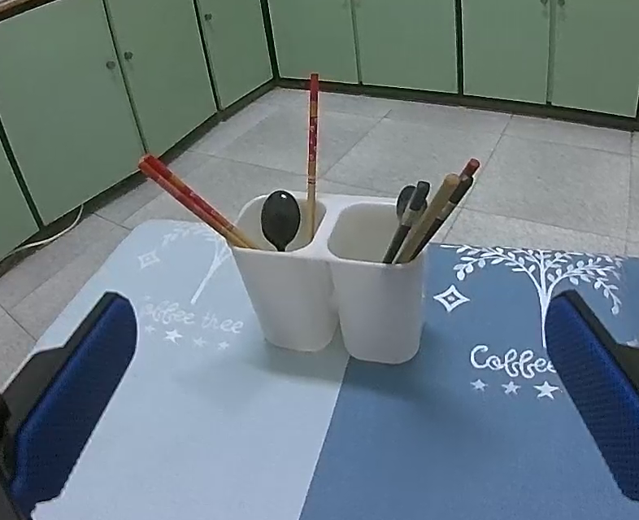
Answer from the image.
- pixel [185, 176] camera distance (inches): 70.0
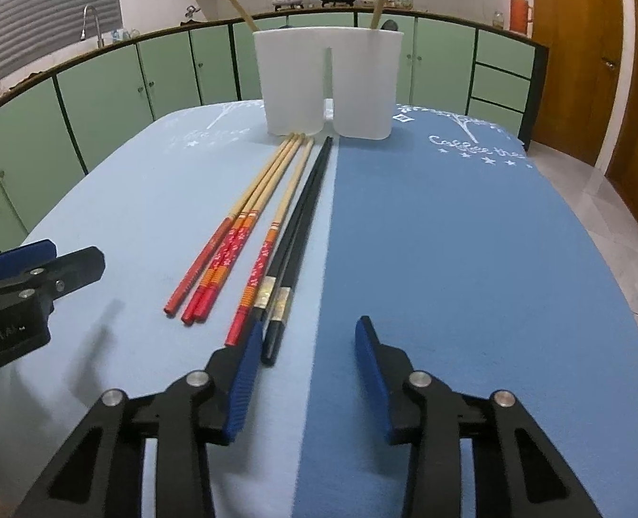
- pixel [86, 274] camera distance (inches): 4.4
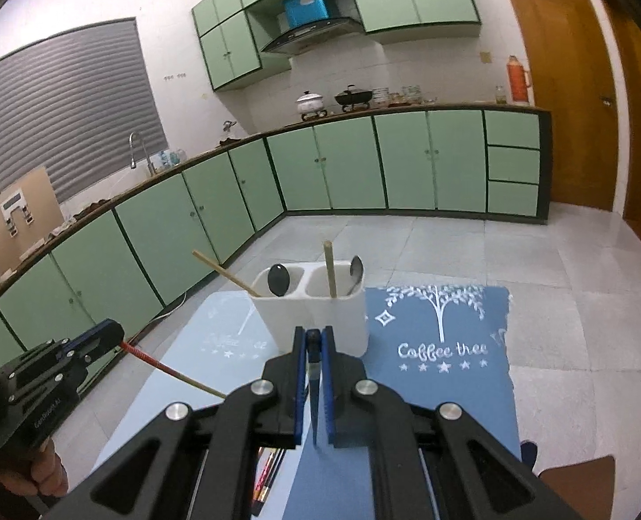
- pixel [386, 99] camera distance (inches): 62.6
